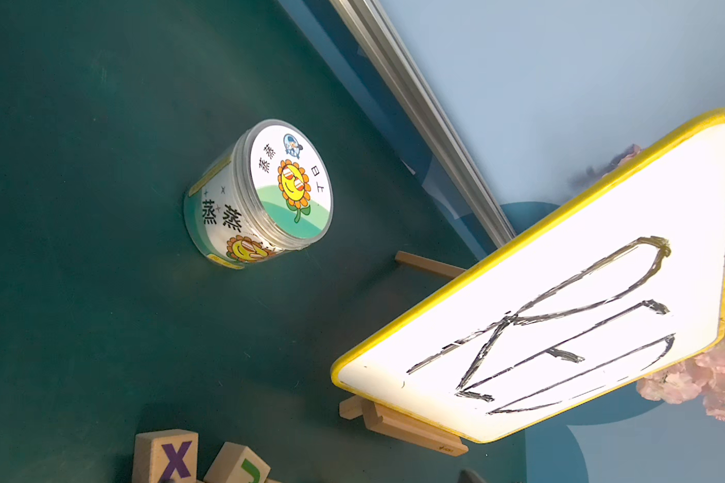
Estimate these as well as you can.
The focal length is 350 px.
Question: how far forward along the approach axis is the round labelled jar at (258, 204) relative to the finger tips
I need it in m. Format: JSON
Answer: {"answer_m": 0.150}

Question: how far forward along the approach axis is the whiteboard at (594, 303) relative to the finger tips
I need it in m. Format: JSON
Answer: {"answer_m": 0.171}

